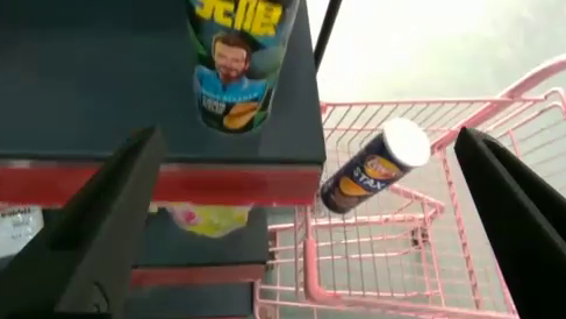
Question: If I'm looking through this camera, how far away is the orange chip can near [374, 169]? Use a full sentence.
Answer: The depth at the orange chip can near [374, 169] is 52.3 centimeters.

Question: Work out how far the point at [36, 96] is from the camera's viewpoint. Use a full sentence.
Answer: Relative to the camera, the point at [36, 96] sits at a depth of 30.8 centimeters.

Question: What depth does the camera see the point at [85, 231] at? Use a full sentence.
Answer: Relative to the camera, the point at [85, 231] sits at a depth of 8.1 centimeters.

Question: Between the point at [7, 198] and the point at [51, 290], what's closest to the camera? Use a full sentence.
Answer: Looking at the point at [7, 198] and the point at [51, 290], what sits nearer the lens is the point at [51, 290].

Question: Is the point at [521, 66] nearer the camera than the point at [191, 291] is?
Answer: no

Question: Estimate the camera's range to the point at [115, 264]. Tell me briefly.
Answer: The depth at the point at [115, 264] is 8.6 centimeters.

Question: Can you estimate how far the orange chip can near [374, 169] is from the point at [191, 291]? Use a full sentence.
Answer: The distance of the point at [191, 291] from the orange chip can near [374, 169] is about 70.3 centimeters.

